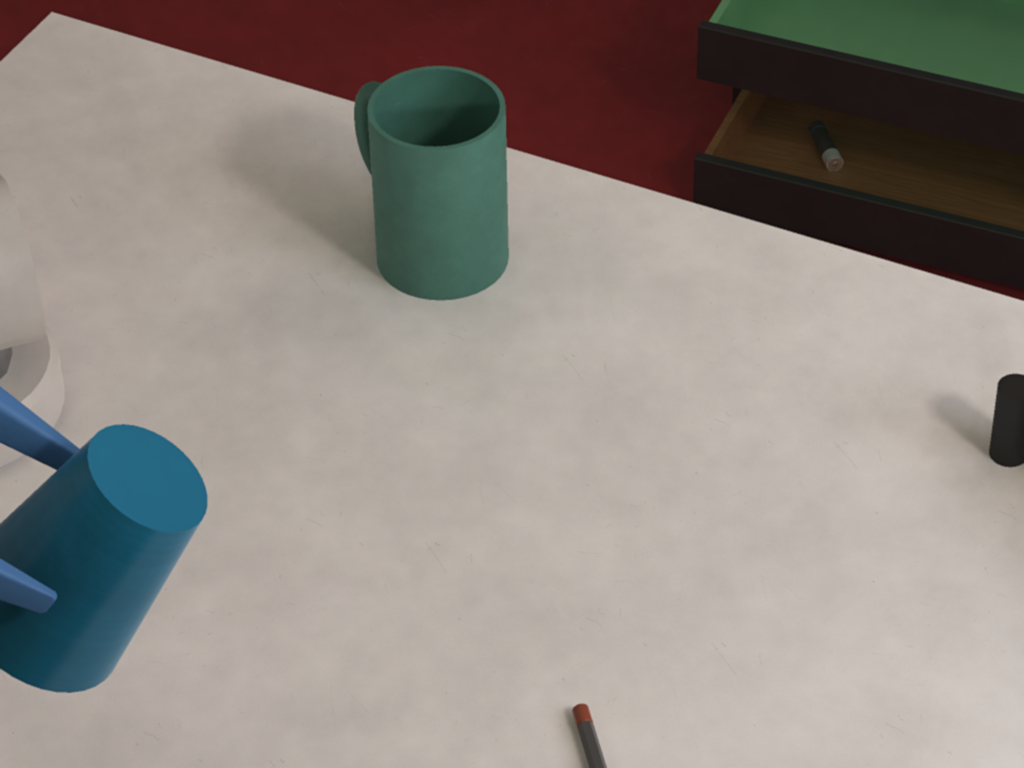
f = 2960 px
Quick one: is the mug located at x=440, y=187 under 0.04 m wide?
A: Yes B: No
B

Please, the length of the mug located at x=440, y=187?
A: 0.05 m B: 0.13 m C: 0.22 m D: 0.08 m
B

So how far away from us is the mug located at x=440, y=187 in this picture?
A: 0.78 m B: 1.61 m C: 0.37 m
B

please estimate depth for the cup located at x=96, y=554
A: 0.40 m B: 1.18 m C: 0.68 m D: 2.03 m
B

